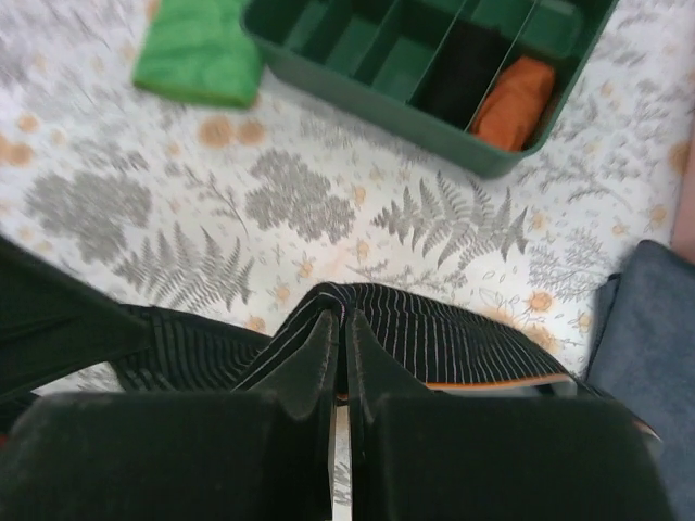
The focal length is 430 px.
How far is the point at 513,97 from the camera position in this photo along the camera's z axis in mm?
392

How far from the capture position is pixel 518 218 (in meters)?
0.43

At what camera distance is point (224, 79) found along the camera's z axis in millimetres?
466

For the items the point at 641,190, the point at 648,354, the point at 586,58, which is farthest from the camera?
the point at 641,190

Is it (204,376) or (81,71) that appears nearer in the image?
(204,376)

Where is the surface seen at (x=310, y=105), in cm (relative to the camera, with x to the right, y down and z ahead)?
(-4.2, -17.6, 47.0)

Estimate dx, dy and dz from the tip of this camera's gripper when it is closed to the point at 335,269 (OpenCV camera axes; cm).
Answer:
(-1.2, -1.5, 29.1)

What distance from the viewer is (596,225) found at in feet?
1.38

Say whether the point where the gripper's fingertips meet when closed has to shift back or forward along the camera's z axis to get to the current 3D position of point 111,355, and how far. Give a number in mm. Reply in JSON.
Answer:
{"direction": "forward", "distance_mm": 40}

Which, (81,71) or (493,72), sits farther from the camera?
(81,71)

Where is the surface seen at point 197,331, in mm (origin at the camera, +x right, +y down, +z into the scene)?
(-81, 36, 229)

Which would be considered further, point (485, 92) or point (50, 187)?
point (50, 187)

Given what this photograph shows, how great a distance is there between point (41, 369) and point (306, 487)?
0.16 metres

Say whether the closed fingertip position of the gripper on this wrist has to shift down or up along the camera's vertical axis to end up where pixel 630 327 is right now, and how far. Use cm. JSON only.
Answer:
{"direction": "down", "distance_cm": 3.7}

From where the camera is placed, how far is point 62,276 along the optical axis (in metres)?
0.18

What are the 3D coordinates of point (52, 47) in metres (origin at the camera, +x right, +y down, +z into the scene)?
(-0.360, -0.266, 0.515)

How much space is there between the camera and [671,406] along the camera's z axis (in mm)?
379

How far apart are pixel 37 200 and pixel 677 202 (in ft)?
2.25

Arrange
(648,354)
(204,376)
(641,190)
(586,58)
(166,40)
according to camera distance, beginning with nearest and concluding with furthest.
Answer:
1. (204,376)
2. (586,58)
3. (648,354)
4. (641,190)
5. (166,40)

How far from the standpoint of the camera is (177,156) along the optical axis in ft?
1.56

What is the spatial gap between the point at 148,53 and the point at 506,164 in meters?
0.41

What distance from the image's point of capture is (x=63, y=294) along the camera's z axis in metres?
0.17

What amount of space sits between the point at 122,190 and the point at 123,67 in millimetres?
153

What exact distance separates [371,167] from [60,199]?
0.36 m

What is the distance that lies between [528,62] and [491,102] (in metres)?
0.06

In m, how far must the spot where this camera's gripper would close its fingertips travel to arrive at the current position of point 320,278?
0.29

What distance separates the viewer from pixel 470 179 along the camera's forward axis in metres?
0.44
